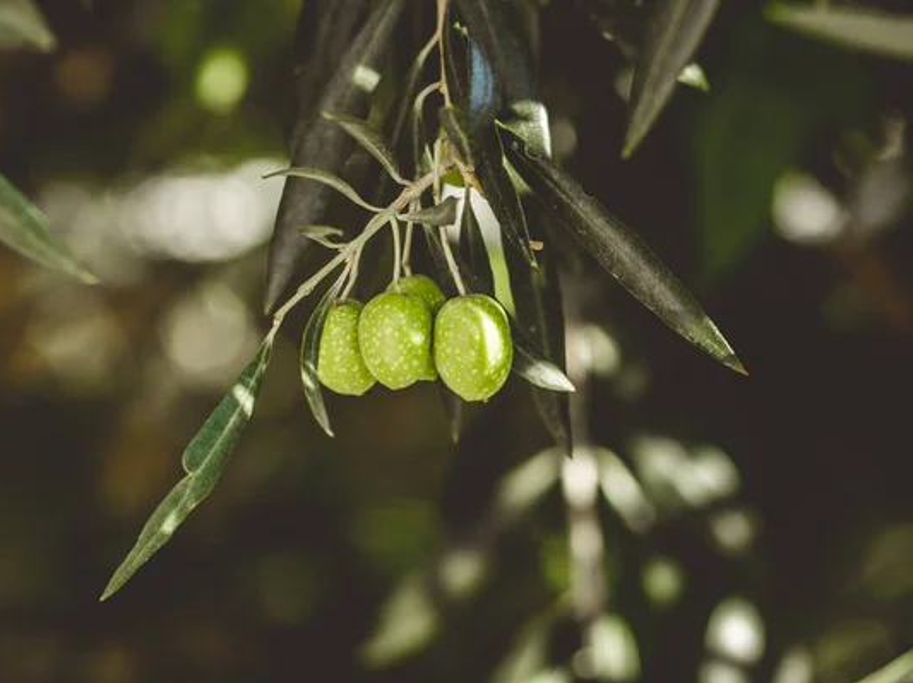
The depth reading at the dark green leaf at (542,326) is 339 millimetres.
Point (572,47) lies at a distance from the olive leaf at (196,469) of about 169 millimetres.
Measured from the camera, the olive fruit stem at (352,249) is 312 millimetres away.
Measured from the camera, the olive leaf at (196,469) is 305 millimetres away.
